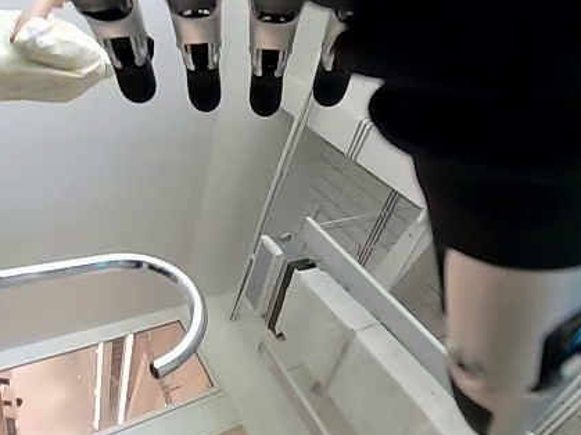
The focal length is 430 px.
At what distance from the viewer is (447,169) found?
0.086 m

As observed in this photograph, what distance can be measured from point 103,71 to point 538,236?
4.849 ft

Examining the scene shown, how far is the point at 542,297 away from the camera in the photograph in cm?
8.4

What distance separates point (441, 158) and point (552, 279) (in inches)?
1.13

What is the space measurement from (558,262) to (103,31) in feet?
0.526

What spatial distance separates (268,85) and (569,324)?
163 millimetres

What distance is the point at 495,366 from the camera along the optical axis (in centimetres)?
11.4

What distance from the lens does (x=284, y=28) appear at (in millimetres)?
172

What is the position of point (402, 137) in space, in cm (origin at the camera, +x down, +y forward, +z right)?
(-1.6, 8.8, 2.2)

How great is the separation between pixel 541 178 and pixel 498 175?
19 millimetres

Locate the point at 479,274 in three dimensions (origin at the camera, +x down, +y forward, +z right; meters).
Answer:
(0.012, 0.092, 0.039)

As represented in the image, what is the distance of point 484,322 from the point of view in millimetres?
102

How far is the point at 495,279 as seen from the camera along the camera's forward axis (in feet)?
0.296

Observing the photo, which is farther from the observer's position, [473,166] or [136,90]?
[136,90]

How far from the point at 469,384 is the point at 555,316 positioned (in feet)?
0.192

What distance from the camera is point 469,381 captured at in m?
0.135

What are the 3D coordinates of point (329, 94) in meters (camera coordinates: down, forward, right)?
(-0.066, 0.232, 0.020)

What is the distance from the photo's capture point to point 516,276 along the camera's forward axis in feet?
0.338

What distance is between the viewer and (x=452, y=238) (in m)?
0.094
